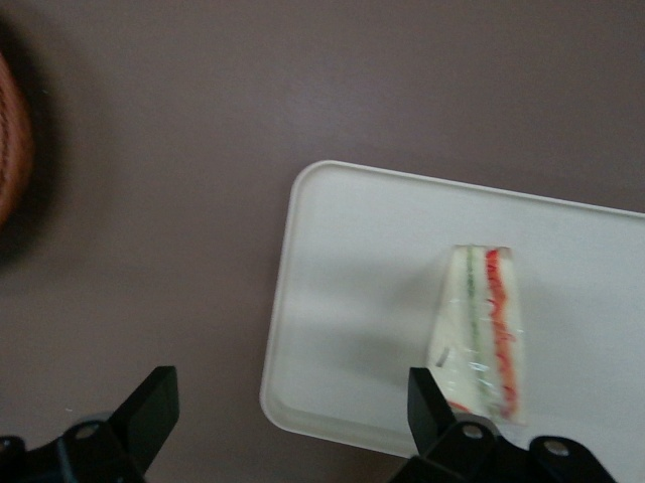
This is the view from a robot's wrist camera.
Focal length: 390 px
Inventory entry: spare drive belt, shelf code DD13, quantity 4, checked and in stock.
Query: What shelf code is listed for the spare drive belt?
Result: The shelf code for the spare drive belt is DD13.
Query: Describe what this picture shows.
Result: A black two-fingered gripper is over a brownish-grey surface with a white tray holding a wrapped sandwich, and part of a reddish-brown round object shows at the left edge.
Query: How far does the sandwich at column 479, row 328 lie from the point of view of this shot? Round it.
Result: 0.33 m.
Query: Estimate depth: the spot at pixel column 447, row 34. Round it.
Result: 0.33 m.
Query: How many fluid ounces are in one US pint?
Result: 16 fluid ounces.
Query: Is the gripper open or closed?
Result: It is open.
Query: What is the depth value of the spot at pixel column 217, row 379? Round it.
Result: 0.40 m.
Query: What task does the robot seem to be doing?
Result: Probably picking up or placing a wrapped sandwich.
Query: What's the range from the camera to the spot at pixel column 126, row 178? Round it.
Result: 0.38 m.
